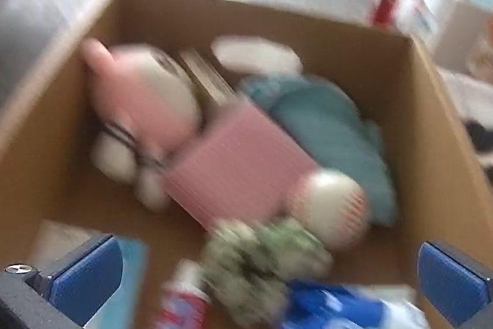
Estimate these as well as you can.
A person stands in front of the camera, facing it. Which of their hands, left or right, is farther from the baseball? right
Which direction, right or left, would the green scrunchie need to go to end up on the other side of the pink plush as seen by the camera? left
If you traced a finger across the picture starting from its right side, would it hit the green scrunchie after the red-and-white tube? no
If the baseball is struck on the side facing toward the pink plush, which way does it get knocked from the camera's view, right or left? right
Which direction, left or right, in the image should the blue-white packet at (334, 323) be carried to place it onto the red-and-white tube? left
